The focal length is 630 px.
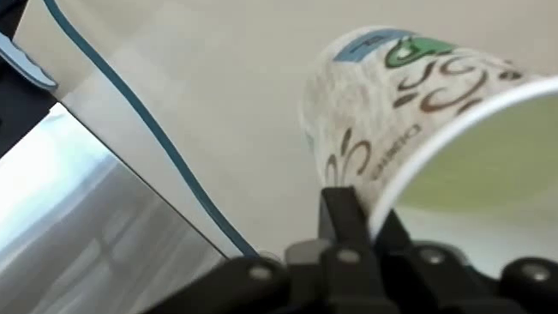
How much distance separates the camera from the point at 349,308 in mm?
102

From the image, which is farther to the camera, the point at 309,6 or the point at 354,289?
the point at 309,6

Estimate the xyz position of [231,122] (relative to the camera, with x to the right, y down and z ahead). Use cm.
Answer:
(-4.6, -3.3, 59.4)

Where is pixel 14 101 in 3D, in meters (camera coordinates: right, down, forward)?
(-0.305, -0.064, 0.706)

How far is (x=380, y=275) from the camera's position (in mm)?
122

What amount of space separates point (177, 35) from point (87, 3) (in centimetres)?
10.2

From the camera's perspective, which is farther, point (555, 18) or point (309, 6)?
point (309, 6)

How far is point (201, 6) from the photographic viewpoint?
0.507m

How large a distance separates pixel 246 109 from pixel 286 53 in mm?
88

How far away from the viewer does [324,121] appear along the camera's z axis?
0.200 m

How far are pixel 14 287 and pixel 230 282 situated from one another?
60.6 centimetres

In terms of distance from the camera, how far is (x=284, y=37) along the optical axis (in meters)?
0.485

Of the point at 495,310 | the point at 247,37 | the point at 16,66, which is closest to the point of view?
the point at 495,310

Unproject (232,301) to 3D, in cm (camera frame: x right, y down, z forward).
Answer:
(-0.8, 2.5, 10.9)

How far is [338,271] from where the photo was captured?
0.122 meters

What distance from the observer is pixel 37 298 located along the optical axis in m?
0.654

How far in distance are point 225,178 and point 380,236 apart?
530 millimetres

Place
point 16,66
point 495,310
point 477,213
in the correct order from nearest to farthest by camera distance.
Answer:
point 495,310, point 477,213, point 16,66

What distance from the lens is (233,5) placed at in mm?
489

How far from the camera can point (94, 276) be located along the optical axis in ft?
2.275

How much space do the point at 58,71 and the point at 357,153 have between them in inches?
23.47

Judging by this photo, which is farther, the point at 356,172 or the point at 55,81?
the point at 55,81

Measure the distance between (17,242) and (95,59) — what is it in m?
0.238
